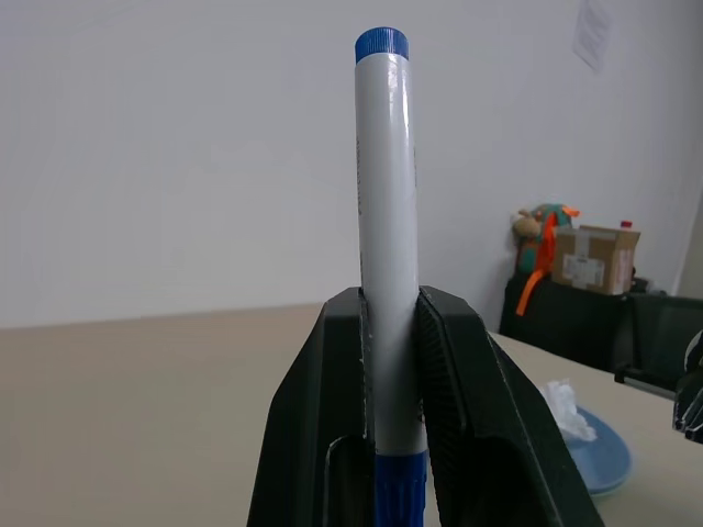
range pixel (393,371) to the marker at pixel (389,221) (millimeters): 31
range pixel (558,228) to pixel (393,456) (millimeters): 1108
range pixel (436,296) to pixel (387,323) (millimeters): 11
